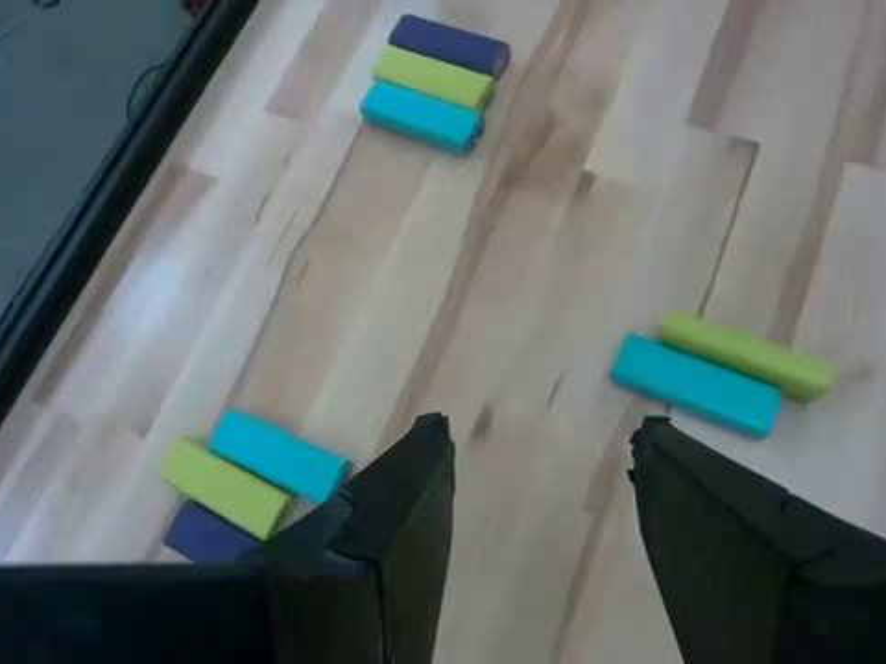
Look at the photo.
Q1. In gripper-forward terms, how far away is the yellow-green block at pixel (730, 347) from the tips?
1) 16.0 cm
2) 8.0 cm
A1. 1

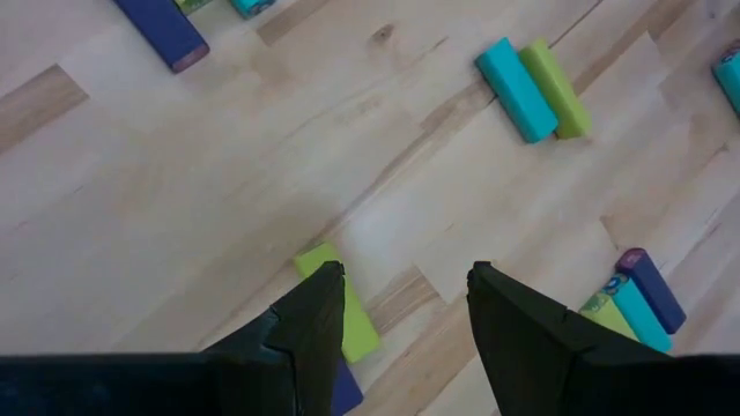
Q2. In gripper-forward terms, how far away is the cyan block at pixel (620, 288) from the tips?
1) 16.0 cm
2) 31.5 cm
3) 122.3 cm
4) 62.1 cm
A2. 1

